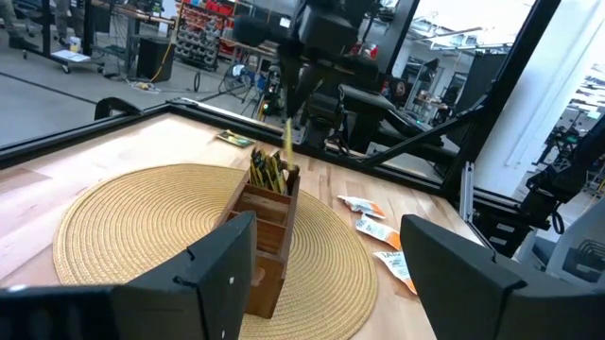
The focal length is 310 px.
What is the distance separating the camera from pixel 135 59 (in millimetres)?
3348

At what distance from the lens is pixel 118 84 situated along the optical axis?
10.409 ft

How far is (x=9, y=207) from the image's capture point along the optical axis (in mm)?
296

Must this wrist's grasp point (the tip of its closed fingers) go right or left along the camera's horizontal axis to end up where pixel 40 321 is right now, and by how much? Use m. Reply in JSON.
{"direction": "left", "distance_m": 0.041}

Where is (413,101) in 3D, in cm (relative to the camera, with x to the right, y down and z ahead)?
(135.0, -89.3, 380.0)

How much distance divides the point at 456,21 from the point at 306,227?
4.045m

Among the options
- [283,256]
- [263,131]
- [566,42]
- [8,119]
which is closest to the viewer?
[283,256]

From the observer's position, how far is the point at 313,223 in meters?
0.438

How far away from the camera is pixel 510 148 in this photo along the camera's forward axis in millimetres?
2574

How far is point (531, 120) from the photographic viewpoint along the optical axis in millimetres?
2480

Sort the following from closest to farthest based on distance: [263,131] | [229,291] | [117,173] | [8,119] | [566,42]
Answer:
[229,291]
[117,173]
[263,131]
[8,119]
[566,42]

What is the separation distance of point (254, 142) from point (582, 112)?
10.206 ft

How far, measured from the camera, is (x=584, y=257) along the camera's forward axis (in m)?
0.517

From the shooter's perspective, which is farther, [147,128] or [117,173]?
[147,128]

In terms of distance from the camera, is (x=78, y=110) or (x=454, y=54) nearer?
(x=78, y=110)

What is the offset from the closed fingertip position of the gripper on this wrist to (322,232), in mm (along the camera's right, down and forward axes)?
(14, 63, 311)

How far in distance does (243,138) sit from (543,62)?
2757 millimetres

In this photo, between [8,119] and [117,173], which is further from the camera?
[8,119]

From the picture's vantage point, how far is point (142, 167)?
442 mm

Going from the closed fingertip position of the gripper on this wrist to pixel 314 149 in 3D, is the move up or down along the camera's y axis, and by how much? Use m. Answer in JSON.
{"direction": "up", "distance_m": 0.075}

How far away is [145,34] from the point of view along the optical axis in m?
3.481

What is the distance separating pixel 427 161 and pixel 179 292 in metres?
0.858

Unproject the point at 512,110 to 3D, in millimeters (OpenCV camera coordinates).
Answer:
(1733, -528, 2530)

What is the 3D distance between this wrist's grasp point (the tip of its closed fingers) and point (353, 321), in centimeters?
22.1

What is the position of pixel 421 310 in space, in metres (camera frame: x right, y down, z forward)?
(0.129, 0.152, 0.338)

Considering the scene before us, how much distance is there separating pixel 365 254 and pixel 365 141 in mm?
552

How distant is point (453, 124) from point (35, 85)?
10.681 ft
